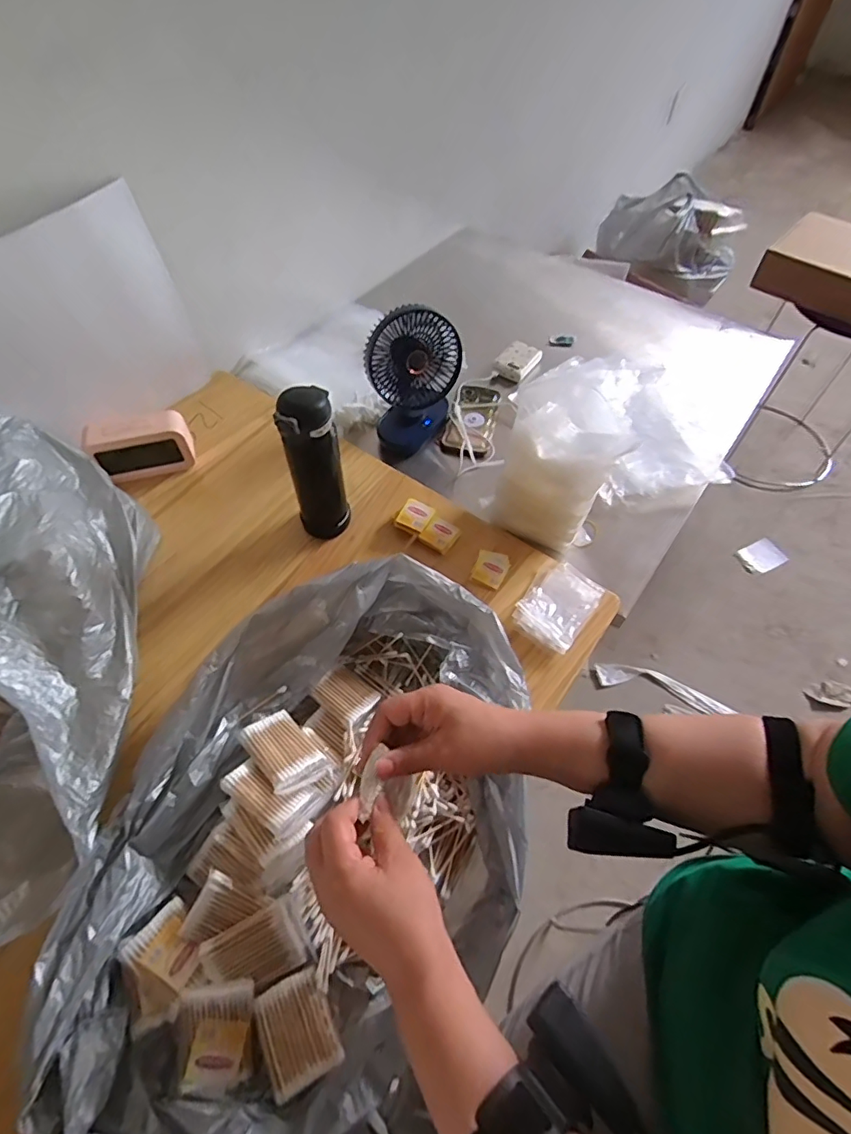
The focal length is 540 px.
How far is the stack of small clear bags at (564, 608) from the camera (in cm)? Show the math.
Edges: (581, 573), (533, 640)
Physical size ≈ 10.3 cm
Size in pixels = √((581 − 533)² + (640 − 573)²) = 82 px
Depth = focal length × physical size ÷ size in pixels = 540 × 10.3 ÷ 82 = 67.8 cm
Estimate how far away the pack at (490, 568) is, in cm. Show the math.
Edges: (497, 552), (482, 587)
Physical size ≈ 4.9 cm
Size in pixels = √((497 − 482)² + (587 − 552)²) = 38 px
Depth = focal length × physical size ÷ size in pixels = 540 × 4.9 ÷ 38 = 69.6 cm
